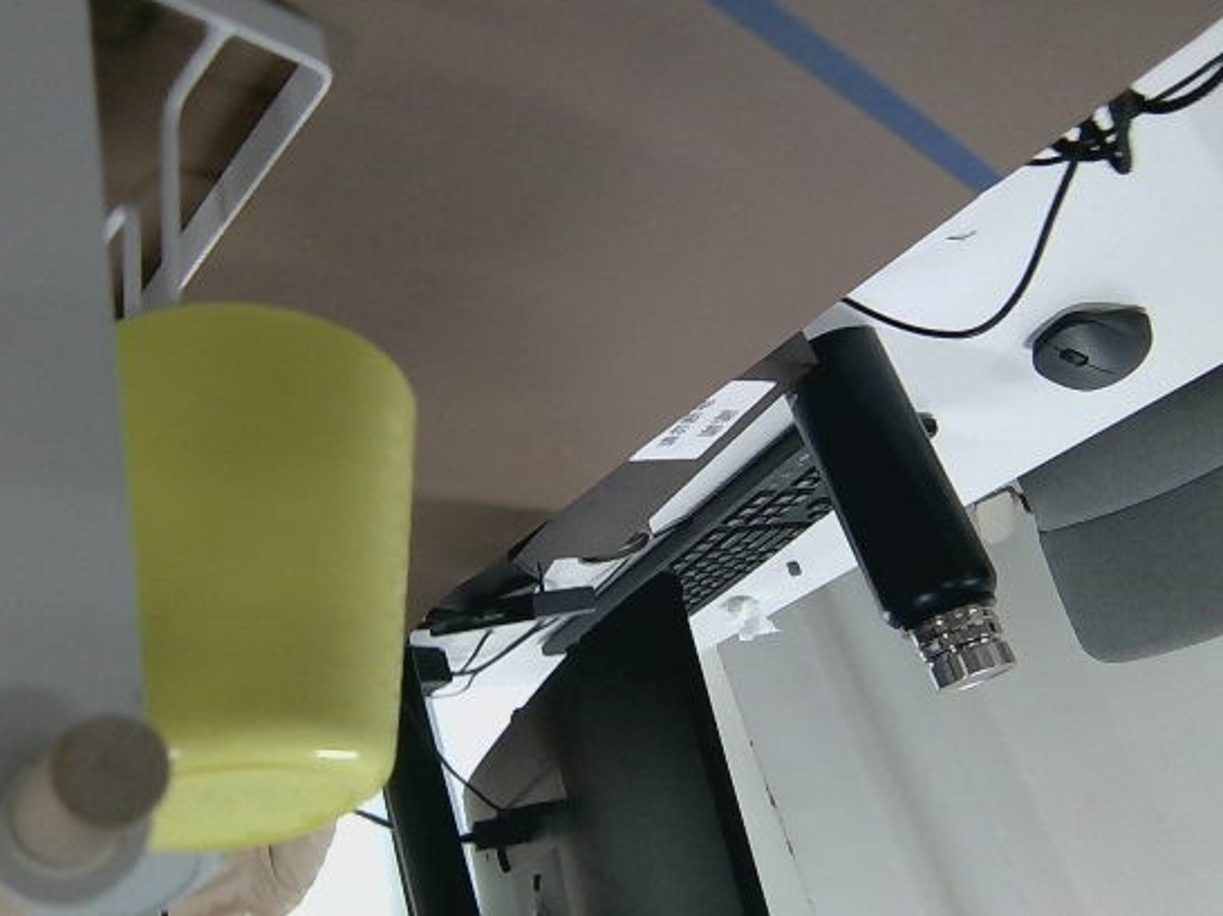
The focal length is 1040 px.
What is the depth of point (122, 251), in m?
0.274
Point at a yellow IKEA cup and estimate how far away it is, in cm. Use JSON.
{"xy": [269, 565], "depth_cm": 16.9}
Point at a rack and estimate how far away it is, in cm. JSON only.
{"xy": [41, 316], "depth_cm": 15.2}
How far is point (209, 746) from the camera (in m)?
0.155
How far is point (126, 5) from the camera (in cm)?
21.6
